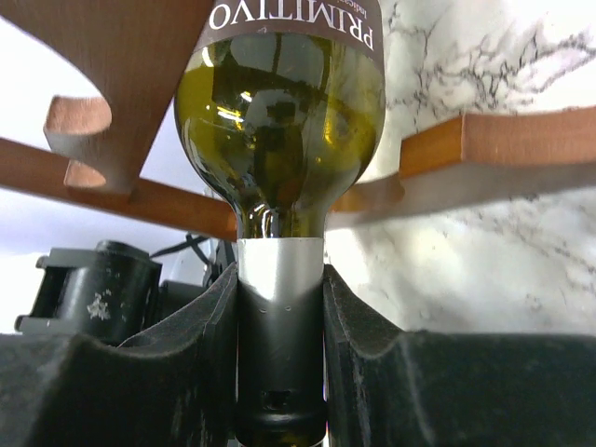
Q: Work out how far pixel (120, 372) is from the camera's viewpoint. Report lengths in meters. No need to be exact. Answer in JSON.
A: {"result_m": 0.05}
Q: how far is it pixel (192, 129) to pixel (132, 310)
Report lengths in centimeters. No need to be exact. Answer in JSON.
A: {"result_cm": 22}
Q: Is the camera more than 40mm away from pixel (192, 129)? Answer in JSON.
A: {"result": true}
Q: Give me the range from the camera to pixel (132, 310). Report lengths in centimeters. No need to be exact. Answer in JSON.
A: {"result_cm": 28}
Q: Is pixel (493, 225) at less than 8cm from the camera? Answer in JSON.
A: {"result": false}
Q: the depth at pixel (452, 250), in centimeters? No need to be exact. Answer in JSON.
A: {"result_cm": 15}
